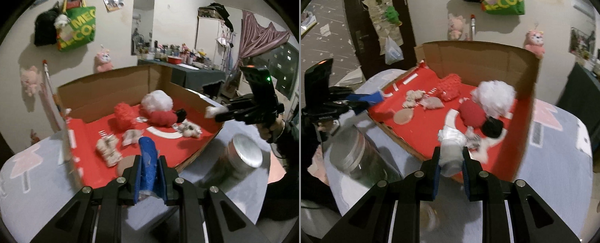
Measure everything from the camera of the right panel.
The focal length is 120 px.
| the spot at pixel (471, 133) observed depth | 230 mm |
| nearer the camera, the black ball at (492, 126) or the jar at (352, 149) | the jar |
| 3D distance between the white soft roll at (452, 149) and the black ball at (492, 126) | 132 mm |
| lens-to-white soft roll at (452, 149) distance | 102 mm |
| the spot at pixel (378, 212) z distance from camera | 41 mm |
| the spot at pixel (542, 88) range from camera | 915 mm |
| depth at the spot at pixel (404, 136) | 248 mm |
| deeper of the spot at pixel (462, 191) and the spot at pixel (543, 117) | the spot at pixel (543, 117) |
